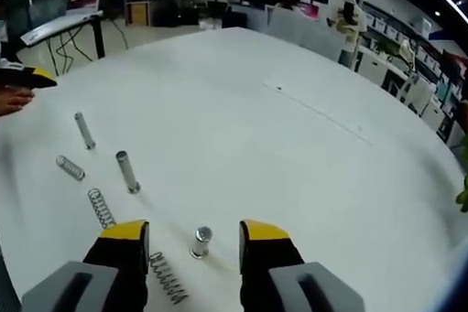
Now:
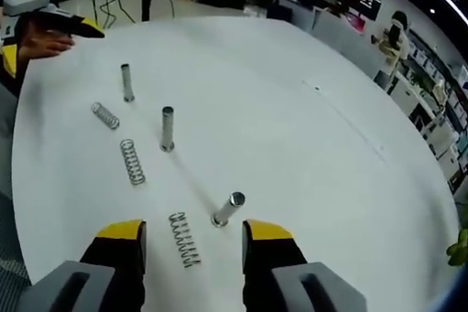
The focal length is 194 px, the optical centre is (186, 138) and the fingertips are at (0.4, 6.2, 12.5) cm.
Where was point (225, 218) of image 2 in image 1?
[203, 249]
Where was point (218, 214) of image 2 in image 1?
[195, 248]
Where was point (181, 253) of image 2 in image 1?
[167, 291]
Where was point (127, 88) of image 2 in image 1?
[86, 136]
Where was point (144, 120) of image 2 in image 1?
[107, 165]
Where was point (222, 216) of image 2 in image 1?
[198, 249]
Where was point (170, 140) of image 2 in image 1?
[134, 181]
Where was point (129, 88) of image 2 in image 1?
[88, 135]
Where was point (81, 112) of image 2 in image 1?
[49, 167]
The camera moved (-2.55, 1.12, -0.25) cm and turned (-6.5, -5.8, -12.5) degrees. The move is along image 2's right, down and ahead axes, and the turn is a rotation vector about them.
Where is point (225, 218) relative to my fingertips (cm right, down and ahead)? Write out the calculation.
Same point in image 1: (203, 249)
Lens distortion: too large to triangulate
Depth by eye ≈ 15.5 cm
Right of the camera ≈ 3.3 cm
Down from the camera ≈ 6.9 cm
From the fingertips = (right, down, depth) - fingertips = (3.3, 6.9, 15.5) - (0.4, 6.2, 12.5) = (2.9, 0.7, 3.0) cm
Between the fingers? no
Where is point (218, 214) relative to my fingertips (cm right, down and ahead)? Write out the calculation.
Same point in image 1: (195, 248)
Lens distortion: too large to triangulate
Depth by eye ≈ 16.2 cm
Right of the camera ≈ 2.8 cm
Down from the camera ≈ 6.8 cm
From the fingertips = (right, down, depth) - fingertips = (2.8, 6.8, 16.2) - (0.4, 6.2, 12.5) = (2.4, 0.6, 3.7) cm
Between the fingers? no
